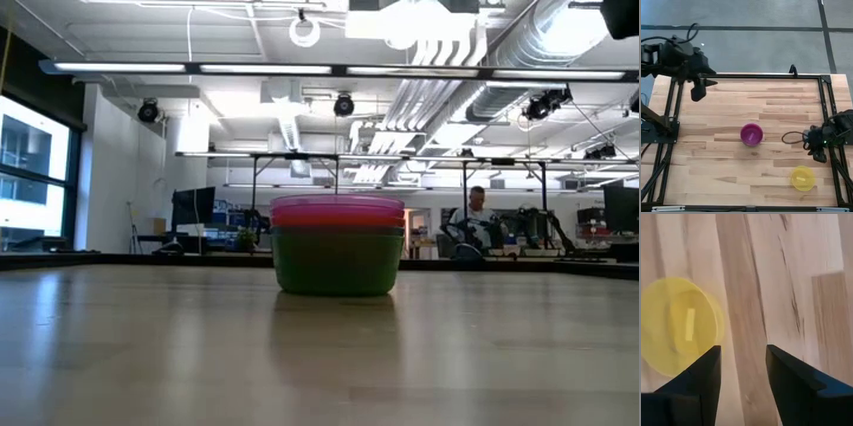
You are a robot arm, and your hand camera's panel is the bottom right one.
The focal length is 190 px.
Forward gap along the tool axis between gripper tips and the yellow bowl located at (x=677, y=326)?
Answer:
Around 6.2 in.
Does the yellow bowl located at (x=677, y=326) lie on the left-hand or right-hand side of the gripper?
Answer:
Left.
